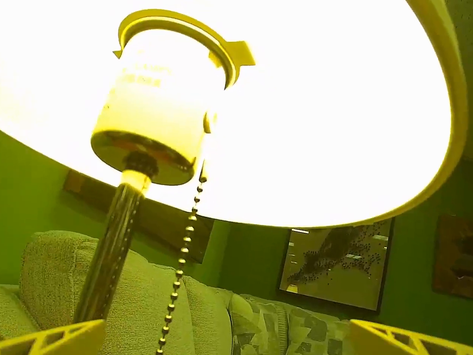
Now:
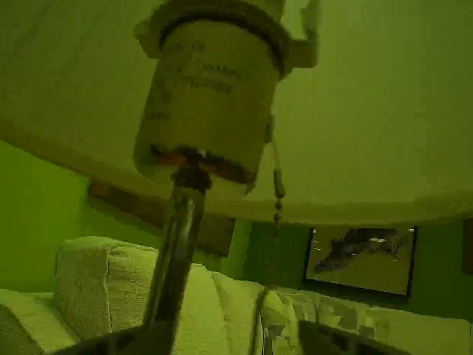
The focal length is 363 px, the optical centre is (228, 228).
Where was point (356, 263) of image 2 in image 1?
[329, 277]
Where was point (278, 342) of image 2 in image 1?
[247, 350]
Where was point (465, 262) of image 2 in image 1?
[435, 281]
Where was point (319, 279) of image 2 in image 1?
[292, 291]
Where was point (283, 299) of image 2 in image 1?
[254, 308]
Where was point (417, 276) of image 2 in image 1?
[387, 292]
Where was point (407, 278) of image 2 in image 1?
[378, 294]
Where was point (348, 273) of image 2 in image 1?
[320, 286]
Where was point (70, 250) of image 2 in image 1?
[39, 243]
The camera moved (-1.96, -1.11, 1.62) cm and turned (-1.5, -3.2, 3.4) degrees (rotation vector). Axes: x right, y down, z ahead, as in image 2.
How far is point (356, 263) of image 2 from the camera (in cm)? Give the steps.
Match in image 1: (329, 277)
Lens distortion: small
Corrected for the turn = (329, 277) rotated by (1.5, 3.2, -3.4) degrees = (353, 261)
Parallax in x = 353 − 356 = -3 px, too small to triangulate
Depth by eye ≈ 264.9 cm
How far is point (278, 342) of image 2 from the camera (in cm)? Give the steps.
Match in image 1: (247, 350)
Lens distortion: small
Corrected for the turn = (247, 350) rotated by (1.5, 3.2, -3.4) degrees = (274, 338)
Parallax in x = 274 − 278 = -4 px, too small to triangulate
Depth by eye ≈ 167.9 cm
